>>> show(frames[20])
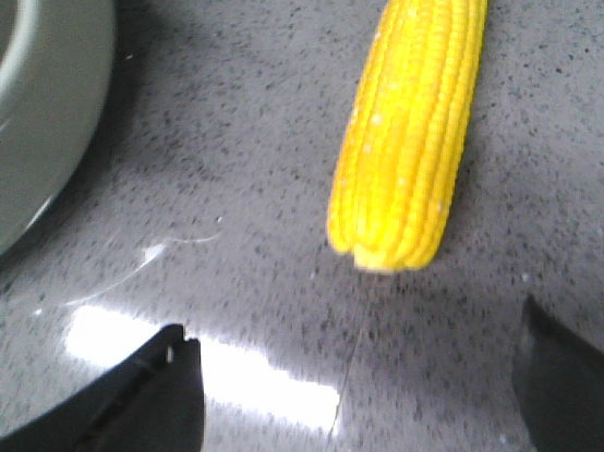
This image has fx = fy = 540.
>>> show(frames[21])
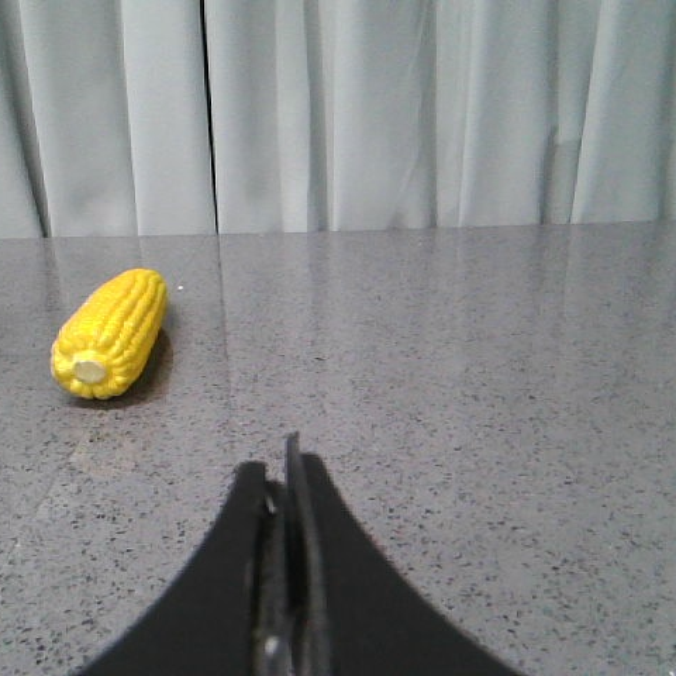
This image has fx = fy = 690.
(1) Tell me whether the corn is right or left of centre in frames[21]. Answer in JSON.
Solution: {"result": "left"}
